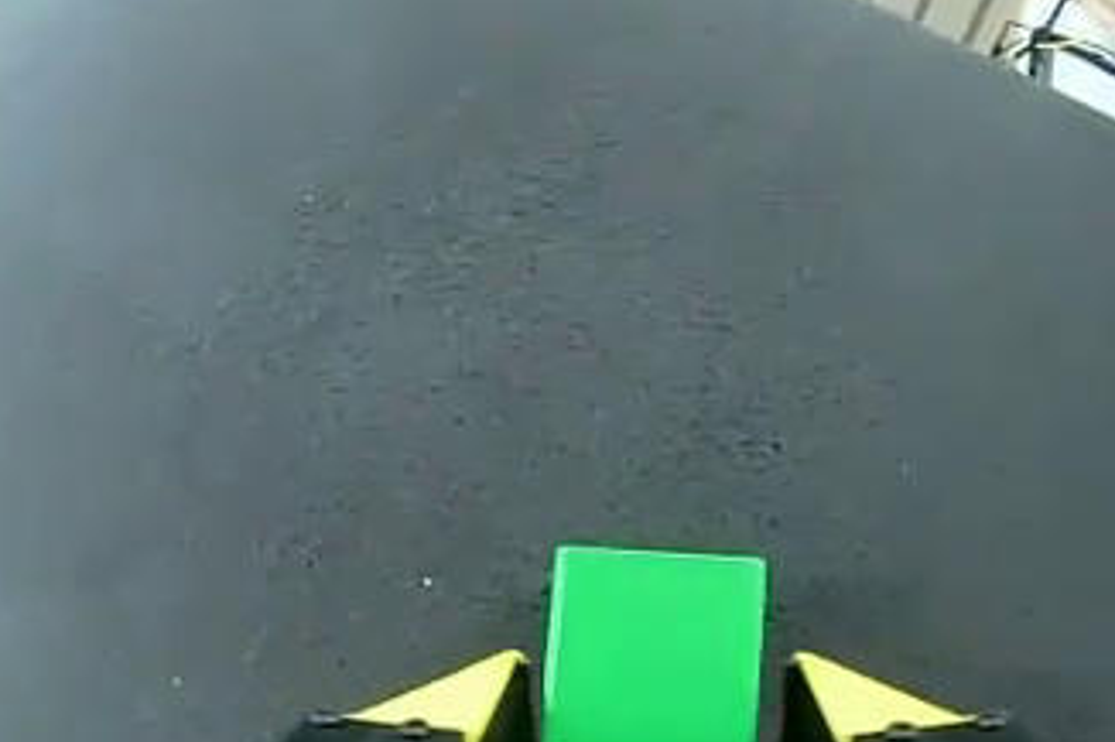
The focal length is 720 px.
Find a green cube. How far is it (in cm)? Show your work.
Location: (658, 658)
Opposite edges: (541, 652), (760, 666)
Span in pixels = √((760 - 541)² + (666 - 652)²) = 219 px
Real span ≈ 3.0 cm
Depth = focal length · real span / span in pixels = 720 · 3.0 / 219 = 9.9 cm
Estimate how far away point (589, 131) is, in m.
0.162
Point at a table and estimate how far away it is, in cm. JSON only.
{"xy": [559, 241], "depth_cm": 15.1}
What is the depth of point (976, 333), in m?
0.146
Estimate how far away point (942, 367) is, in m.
0.143
